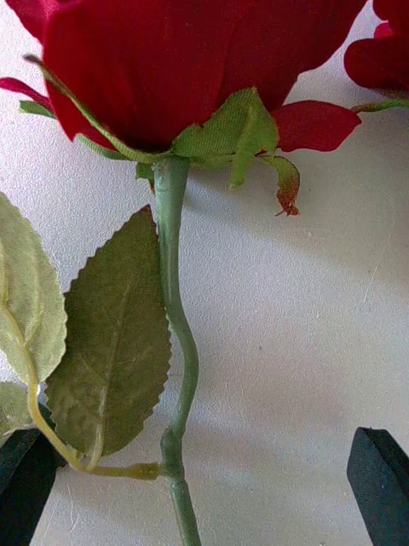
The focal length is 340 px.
depth at pixel (342,504)	117mm
pixel (273,206) depth	120mm
pixel (307,321) depth	119mm
measured depth of pixel (229,291)	116mm
